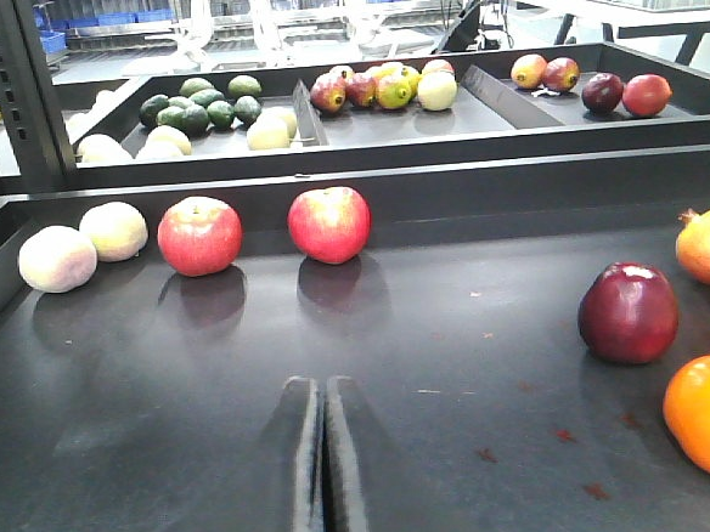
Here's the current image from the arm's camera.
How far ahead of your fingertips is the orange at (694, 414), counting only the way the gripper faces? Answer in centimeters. To be level with the orange at (694, 414), the gripper must still advance 24.2 centimeters.
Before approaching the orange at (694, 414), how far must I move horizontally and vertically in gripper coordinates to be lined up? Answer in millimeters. In gripper coordinates, pointing the fingers straight at the orange at (694, 414) calls for a shift of 255 millimeters to the right and 165 millimeters down.
